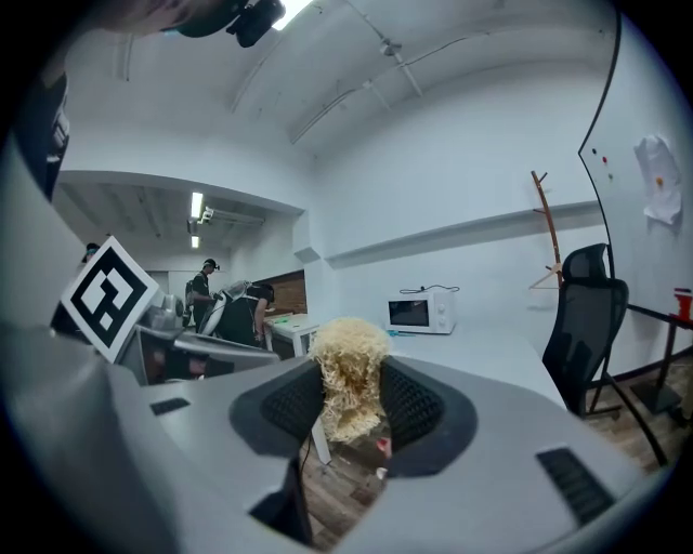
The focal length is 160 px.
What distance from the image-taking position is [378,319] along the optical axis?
1.664 metres

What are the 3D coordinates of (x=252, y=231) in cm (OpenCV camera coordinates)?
(-256.8, -114.5, 375.3)

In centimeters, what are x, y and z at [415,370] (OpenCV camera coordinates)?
(3.3, 5.1, 7.6)

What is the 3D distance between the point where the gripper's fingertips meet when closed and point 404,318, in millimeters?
976

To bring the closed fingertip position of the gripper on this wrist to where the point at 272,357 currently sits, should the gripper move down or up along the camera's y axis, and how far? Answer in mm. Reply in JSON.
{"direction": "down", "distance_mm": 25}

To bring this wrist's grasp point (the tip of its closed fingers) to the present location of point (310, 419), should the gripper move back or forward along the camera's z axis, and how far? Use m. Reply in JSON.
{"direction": "back", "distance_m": 0.029}

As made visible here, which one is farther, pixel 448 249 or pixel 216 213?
pixel 216 213

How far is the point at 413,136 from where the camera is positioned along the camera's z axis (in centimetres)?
123.7

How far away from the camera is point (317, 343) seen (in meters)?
0.098

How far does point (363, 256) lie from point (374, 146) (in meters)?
1.248

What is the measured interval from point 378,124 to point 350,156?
50.1 cm

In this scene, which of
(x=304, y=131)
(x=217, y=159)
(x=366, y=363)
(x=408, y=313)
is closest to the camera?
(x=366, y=363)

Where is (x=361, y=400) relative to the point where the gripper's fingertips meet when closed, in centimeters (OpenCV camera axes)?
(1.3, 3.3, -1.2)

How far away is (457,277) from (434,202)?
0.628 metres

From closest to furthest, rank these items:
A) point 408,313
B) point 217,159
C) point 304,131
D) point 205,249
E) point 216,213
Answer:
point 408,313 < point 217,159 < point 304,131 < point 216,213 < point 205,249

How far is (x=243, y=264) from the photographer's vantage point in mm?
4177

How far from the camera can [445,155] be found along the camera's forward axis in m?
1.075

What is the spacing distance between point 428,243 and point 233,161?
2.102 m

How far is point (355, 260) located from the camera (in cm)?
186.1

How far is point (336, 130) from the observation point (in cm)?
173.6

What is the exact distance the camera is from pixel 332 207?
6.172ft

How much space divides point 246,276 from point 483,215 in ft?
16.175

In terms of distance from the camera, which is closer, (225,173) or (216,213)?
(225,173)

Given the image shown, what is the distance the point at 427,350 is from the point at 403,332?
307 mm

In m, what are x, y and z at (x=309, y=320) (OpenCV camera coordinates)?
(-0.476, 0.503, 1.728)

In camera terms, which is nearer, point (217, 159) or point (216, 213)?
point (217, 159)

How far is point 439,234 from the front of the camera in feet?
4.177
